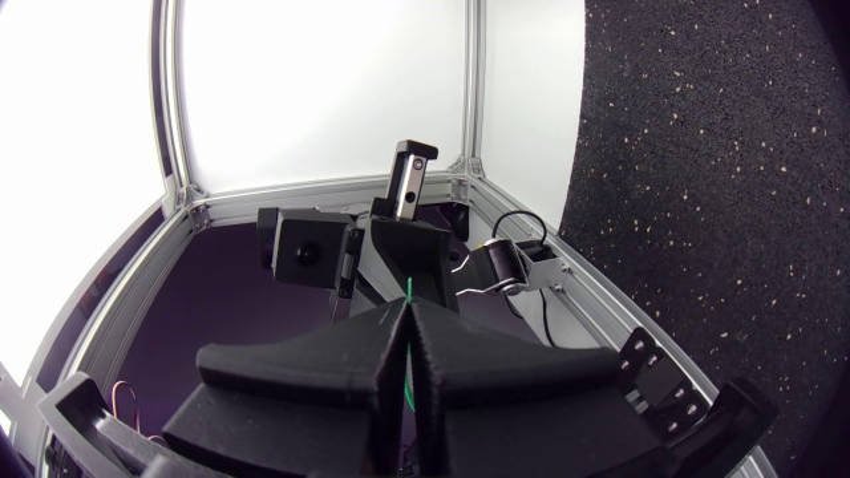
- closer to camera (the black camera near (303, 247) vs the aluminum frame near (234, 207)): black camera
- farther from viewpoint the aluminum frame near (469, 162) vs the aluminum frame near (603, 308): aluminum frame near (469, 162)
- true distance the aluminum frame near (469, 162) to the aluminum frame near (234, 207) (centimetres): 60.3
